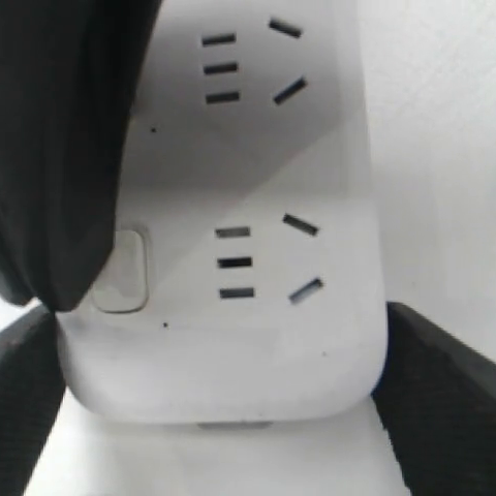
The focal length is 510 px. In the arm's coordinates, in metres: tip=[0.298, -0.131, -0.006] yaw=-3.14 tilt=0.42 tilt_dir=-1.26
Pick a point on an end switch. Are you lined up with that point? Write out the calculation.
End switch: at (123, 272)
Where the gripper would land: (225, 360)
Gap right in the picture ≈ -0.018 m
Gap up in the picture ≈ 0.021 m
Picture right, in the arm's axes = (cos(yaw), sin(yaw)) = (cos(-3.14), sin(-3.14)) = (-1.000, -0.002)
Picture up, in the arm's axes = (-sin(yaw), cos(yaw)) = (0.002, -1.000)
Move = gap right × picture right + gap up × picture up = -0.018 × (-1.000, -0.002) + 0.021 × (0.002, -1.000) = (0.018, -0.021) m
Target = tip + move = (0.298, -0.131) + (0.018, -0.021) = (0.316, -0.152) m
Length of the move = √(0.018² + (-0.021)²) = 0.028 m
Lined up (within 0.02 m)? 0.028 ≥ 0.02, so no
